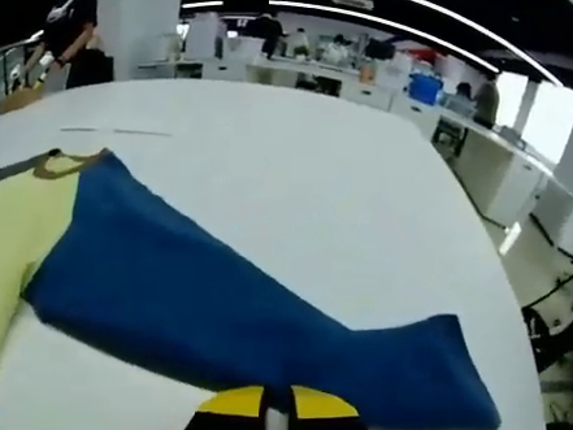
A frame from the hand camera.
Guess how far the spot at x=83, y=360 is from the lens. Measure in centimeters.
Maybe 10.0 centimeters.
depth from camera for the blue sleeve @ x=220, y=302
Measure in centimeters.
14.5 centimeters from the camera.
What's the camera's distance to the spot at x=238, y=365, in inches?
About 4.5 inches.
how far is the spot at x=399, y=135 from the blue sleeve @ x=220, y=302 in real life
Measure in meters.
Around 0.581 meters, point to point.
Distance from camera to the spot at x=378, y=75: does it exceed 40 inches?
Yes
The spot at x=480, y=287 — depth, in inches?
The camera is 7.8 inches from the spot at x=480, y=287.
